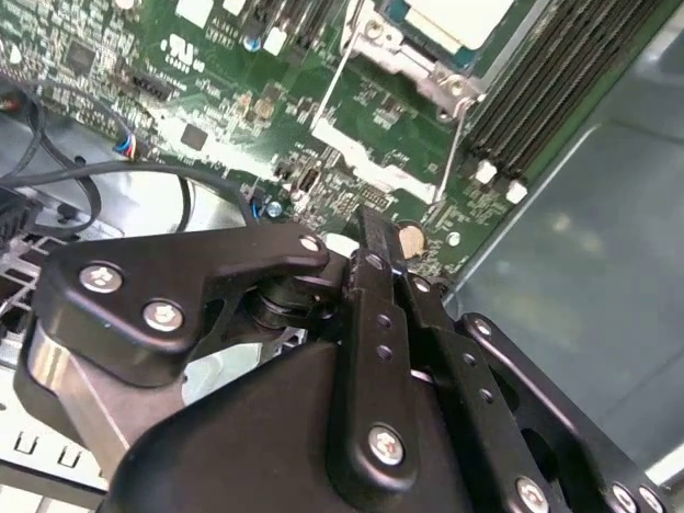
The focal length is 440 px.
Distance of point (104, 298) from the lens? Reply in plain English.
Seen from the camera, point (104, 298) lies at a depth of 6.6 centimeters.
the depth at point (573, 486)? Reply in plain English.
The scene depth at point (573, 486) is 8.6 centimeters.
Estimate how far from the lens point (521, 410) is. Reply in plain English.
From the viewpoint of this photo, point (521, 410) is 10.4 centimeters away.
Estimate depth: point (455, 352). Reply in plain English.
The camera is separated from point (455, 352) by 9.5 centimeters.
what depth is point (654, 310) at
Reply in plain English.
Measured from the camera, point (654, 310) is 14.6 centimeters away.
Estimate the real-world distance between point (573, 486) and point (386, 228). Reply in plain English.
Taking depth into account, point (573, 486) and point (386, 228) are 9.5 centimeters apart.
